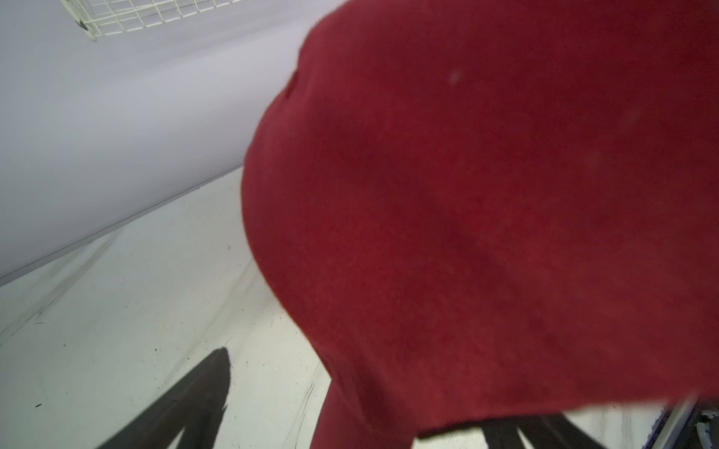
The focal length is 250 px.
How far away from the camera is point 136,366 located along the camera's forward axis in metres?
0.347

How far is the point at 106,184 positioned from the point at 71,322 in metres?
0.198

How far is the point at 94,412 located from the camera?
1.056ft

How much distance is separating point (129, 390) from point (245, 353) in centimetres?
14.9

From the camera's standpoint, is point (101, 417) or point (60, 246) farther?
point (60, 246)

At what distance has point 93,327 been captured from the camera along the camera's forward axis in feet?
1.200

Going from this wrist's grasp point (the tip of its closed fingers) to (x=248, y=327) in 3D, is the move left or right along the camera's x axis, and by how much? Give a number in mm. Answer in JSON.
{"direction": "left", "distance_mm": 158}

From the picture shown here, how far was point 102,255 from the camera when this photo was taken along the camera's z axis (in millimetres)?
414

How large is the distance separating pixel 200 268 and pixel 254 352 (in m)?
0.159

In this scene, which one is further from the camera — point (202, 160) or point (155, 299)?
point (202, 160)

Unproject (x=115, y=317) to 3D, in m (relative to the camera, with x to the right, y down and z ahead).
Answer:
(-0.353, 0.134, 0.374)

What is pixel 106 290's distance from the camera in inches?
15.34

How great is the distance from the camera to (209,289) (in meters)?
0.400

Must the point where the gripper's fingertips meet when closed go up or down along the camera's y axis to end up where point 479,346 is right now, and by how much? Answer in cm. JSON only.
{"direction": "up", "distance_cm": 2.8}

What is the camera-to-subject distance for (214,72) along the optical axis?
15.11 inches

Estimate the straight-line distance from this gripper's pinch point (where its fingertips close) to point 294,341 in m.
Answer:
0.312

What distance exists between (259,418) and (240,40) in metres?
0.498

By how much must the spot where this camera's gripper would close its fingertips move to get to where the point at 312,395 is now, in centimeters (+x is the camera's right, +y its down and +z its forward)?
(-5.7, 17.1, 24.7)

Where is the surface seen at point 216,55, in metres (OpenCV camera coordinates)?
(-0.202, -0.228, 0.370)

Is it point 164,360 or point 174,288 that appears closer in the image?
point 164,360

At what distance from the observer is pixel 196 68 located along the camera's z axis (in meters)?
0.368

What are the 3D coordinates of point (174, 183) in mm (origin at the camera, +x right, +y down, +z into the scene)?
(-335, -67, 471)

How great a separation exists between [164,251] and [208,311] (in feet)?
0.435

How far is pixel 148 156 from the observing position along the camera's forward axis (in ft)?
1.350

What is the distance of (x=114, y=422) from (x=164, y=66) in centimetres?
44.0
